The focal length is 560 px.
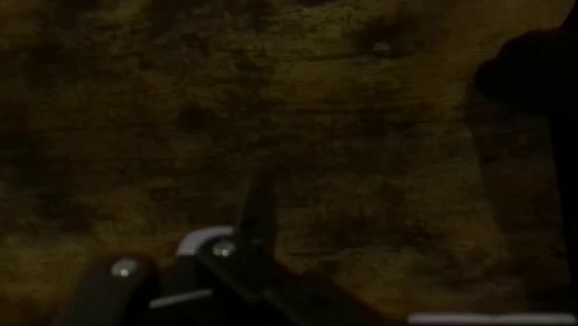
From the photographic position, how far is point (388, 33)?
41.0 cm

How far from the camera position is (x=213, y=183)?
47.2cm

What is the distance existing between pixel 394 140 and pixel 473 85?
0.071 metres

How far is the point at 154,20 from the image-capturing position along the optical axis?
451 millimetres

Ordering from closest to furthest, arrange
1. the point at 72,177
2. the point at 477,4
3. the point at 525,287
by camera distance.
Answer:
the point at 477,4, the point at 525,287, the point at 72,177

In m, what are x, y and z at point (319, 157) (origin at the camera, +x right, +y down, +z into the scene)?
(0.025, -0.004, 0.446)

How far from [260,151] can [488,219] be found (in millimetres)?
188

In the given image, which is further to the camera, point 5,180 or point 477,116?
point 5,180

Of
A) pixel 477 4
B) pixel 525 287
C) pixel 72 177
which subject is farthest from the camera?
pixel 72 177

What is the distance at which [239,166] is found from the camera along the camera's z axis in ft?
1.520

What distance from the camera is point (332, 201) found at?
0.454 metres

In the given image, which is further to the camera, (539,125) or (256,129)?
(256,129)

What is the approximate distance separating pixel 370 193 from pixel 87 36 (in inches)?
10.45

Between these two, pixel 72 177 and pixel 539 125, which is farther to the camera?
pixel 72 177

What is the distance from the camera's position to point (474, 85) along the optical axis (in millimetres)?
403

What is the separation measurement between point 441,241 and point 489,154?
8.0 centimetres

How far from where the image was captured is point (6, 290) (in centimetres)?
54.7

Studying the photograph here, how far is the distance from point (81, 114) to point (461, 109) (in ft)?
1.032

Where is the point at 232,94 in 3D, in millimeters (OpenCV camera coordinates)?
(-45, -55, 450)

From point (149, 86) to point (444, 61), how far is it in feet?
0.780

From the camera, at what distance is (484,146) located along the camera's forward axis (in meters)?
0.414

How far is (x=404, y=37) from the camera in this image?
1.337 feet

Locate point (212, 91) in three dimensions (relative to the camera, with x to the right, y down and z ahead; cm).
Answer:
(-6.1, -5.8, 45.3)
